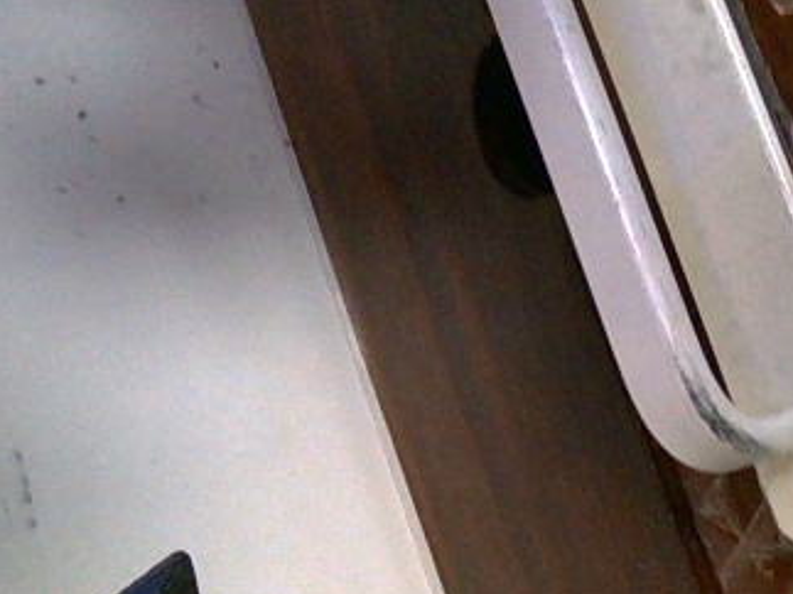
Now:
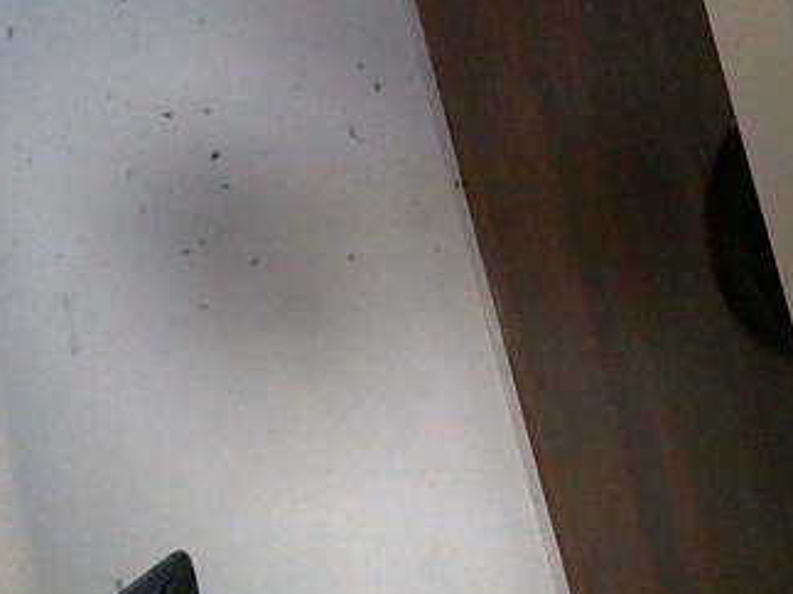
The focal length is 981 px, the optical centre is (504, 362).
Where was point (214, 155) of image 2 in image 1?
[81, 114]
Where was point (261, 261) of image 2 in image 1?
[126, 199]
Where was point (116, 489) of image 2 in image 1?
[11, 380]
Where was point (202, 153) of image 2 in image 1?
[70, 112]
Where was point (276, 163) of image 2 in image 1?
[134, 122]
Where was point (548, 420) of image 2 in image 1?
[374, 319]
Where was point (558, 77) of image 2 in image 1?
[367, 34]
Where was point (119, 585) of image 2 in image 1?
[18, 458]
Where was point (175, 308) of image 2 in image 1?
[54, 235]
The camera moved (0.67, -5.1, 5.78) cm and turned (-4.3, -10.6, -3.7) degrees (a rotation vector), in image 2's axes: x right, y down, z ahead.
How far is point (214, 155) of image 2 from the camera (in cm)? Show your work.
In image 1: (81, 114)
Lens distortion: small
With the camera's turn undone = (81, 114) rotated by (4.3, 10.6, 3.7) degrees = (294, 31)
Shift in y = 31 − 155 = -124 px
Pixels from centre = 31 − 362 = -331 px
Depth = (focal length × move down − pixels from centre × move ahead) ÷ shift = (981 × (-5.1) − (-331) × 5.78) ÷ (-124) = (-5003.1 − (-1913.18)) ÷ (-124) = -3089.92 ÷ (-124) = 24.9 cm
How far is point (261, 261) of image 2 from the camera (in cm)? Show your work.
In image 1: (126, 199)
Lens distortion: small
With the camera's turn undone = (126, 199) rotated by (4.3, 10.6, 3.7) degrees = (331, 115)
Shift in y = 115 − 261 = -146 px
Pixels from centre = 115 − 362 = -247 px
Depth = (focal length × move down − pixels from centre × move ahead) ÷ shift = (981 × (-5.1) − (-247) × 5.78) ÷ (-146) = (-5003.1 − (-1427.66)) ÷ (-146) = -3575.44 ÷ (-146) = 24.5 cm
